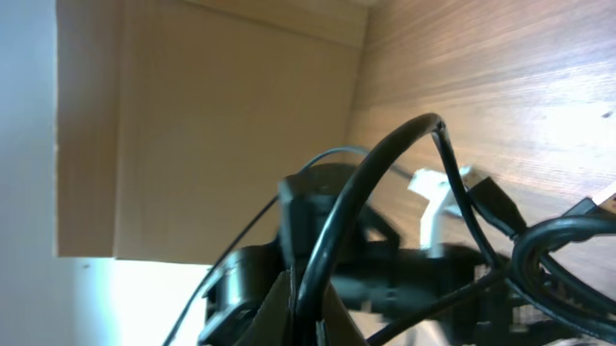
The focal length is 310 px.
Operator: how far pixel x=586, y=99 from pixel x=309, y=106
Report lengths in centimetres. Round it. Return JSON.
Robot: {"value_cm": 63}
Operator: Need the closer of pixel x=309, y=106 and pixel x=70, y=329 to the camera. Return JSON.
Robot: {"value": "pixel x=309, y=106"}
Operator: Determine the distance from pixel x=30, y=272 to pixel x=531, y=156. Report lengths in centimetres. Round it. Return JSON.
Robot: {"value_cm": 290}
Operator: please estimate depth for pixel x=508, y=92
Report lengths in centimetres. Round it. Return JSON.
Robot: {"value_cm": 41}
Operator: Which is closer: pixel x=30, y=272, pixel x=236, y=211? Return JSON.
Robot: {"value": "pixel x=236, y=211"}
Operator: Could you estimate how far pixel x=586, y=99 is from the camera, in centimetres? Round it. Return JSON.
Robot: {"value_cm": 33}
